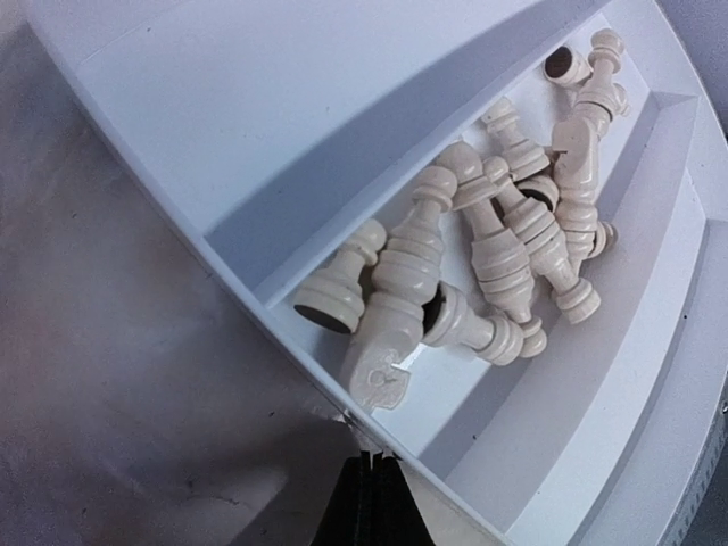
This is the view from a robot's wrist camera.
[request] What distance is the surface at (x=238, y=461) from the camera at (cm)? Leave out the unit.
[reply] 8.9
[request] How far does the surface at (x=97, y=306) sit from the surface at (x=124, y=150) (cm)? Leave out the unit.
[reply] 3.8
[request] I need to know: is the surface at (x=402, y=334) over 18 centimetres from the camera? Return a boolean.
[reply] false
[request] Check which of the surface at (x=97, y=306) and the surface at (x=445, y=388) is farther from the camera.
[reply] surface at (x=445, y=388)
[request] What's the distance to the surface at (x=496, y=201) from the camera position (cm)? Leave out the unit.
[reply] 11.8
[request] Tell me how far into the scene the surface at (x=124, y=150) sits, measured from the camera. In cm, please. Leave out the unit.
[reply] 8.2
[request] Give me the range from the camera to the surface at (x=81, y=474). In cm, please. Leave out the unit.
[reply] 7.3
